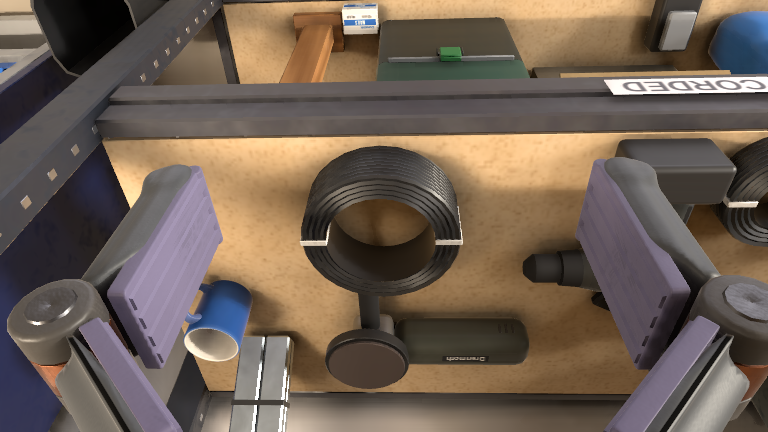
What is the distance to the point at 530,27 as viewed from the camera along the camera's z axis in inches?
42.84

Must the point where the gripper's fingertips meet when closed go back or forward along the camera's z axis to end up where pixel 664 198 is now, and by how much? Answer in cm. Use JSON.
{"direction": "back", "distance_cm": 2.3}

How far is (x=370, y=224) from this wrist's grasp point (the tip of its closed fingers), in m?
0.582

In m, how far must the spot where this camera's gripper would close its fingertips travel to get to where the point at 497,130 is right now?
0.513

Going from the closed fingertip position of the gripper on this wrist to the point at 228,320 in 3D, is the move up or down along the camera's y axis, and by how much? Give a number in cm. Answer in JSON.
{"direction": "down", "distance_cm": 15.3}

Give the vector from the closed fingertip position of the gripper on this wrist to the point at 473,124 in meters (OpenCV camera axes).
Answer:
(0.103, -0.104, 0.481)

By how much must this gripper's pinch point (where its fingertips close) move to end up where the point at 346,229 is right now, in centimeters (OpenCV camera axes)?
(-5.5, 2.3, 58.9)

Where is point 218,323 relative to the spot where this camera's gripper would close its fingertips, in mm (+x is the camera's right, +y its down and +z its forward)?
(-235, 155, 591)

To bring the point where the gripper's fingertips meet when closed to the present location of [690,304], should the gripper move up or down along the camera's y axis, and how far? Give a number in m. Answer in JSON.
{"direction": "down", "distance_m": 0.021}

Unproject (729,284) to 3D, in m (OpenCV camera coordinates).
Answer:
(0.061, 0.012, 0.091)

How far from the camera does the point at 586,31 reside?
1.090 metres

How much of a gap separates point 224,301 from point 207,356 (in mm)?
88

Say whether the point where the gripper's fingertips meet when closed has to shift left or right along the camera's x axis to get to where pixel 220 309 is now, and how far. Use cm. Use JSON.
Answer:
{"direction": "left", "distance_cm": 23.8}

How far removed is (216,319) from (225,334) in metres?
0.080

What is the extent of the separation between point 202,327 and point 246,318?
7.5cm

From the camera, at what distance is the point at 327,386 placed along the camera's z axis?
3.170 ft

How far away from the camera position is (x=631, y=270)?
107mm

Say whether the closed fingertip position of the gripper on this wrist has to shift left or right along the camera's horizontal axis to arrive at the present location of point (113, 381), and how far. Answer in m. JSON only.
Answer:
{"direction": "left", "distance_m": 0.046}

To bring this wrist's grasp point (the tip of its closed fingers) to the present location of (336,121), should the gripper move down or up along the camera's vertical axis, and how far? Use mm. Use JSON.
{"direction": "up", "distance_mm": 108}

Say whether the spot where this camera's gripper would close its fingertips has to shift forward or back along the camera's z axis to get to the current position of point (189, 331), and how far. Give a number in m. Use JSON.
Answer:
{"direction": "forward", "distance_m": 0.589}
